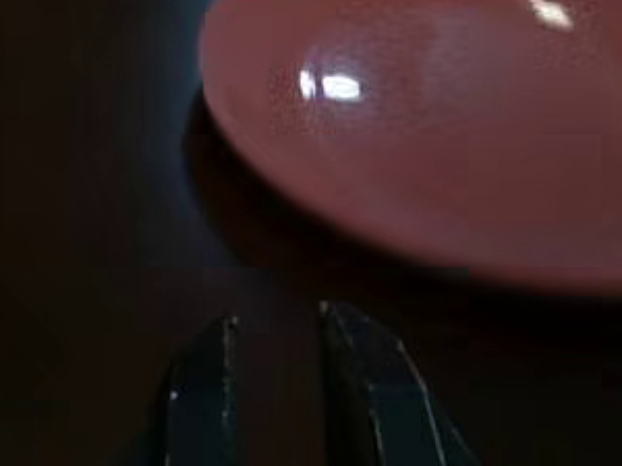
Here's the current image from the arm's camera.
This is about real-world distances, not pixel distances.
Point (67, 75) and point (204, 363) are 225 mm apart.
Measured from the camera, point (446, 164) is 272 mm away.
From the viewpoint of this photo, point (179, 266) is 233 mm away.
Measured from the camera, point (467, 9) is 340 mm away.
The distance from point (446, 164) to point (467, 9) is 96 mm.
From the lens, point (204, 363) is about 91 mm away.
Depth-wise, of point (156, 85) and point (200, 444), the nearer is point (200, 444).
